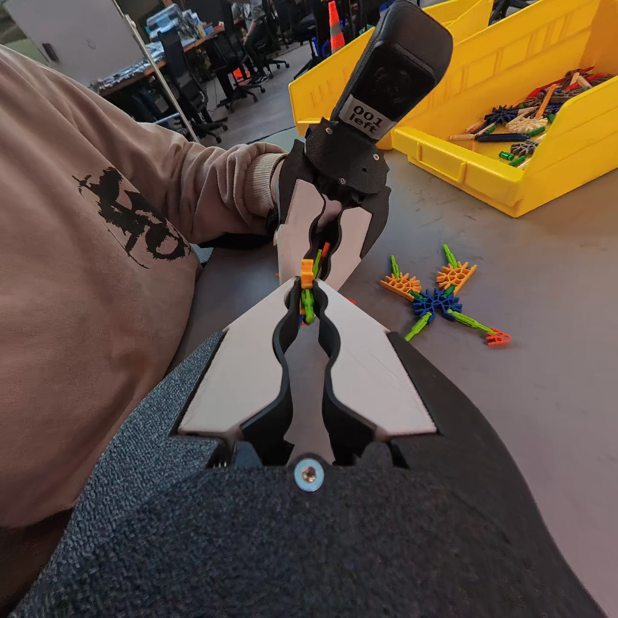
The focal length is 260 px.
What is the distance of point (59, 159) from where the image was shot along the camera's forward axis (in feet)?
0.844

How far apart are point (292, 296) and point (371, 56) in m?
0.142

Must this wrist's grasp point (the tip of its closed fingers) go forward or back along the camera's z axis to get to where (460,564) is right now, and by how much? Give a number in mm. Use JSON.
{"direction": "back", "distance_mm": 112}

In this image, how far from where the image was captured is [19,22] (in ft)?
6.774

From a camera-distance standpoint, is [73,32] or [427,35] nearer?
[427,35]

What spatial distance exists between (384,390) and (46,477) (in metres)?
0.298

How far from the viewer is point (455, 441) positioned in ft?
0.202

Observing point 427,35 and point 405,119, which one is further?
point 405,119

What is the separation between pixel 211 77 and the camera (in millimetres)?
3946

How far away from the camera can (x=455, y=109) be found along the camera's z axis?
351 mm

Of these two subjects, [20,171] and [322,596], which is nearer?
[322,596]

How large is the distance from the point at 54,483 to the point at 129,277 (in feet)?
0.632

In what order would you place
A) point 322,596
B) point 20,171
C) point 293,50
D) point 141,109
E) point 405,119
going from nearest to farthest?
point 322,596 < point 20,171 < point 405,119 < point 141,109 < point 293,50

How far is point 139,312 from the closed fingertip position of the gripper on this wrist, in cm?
21.7

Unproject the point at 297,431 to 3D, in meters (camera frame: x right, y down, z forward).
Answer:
(-0.009, 0.096, 0.203)

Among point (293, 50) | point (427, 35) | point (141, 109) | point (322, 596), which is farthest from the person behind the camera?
point (293, 50)

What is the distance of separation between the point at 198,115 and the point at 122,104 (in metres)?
0.959

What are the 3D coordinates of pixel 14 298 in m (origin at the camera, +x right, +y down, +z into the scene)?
(-0.226, -0.008, 0.199)

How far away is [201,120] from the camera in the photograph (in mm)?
3499

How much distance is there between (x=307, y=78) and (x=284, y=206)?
0.448 meters

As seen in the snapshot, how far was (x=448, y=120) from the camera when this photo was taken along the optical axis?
357 mm

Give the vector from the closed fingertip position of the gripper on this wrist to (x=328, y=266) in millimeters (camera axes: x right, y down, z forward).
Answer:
(14, -16, 36)

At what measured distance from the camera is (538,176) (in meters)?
0.218

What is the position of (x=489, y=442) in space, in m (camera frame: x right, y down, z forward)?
(0.043, 0.032, 0.062)

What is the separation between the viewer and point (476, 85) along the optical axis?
339 mm

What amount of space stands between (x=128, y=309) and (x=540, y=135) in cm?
51.2

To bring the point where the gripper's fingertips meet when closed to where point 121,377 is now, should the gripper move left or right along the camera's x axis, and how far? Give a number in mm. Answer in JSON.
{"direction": "left", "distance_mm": 183}
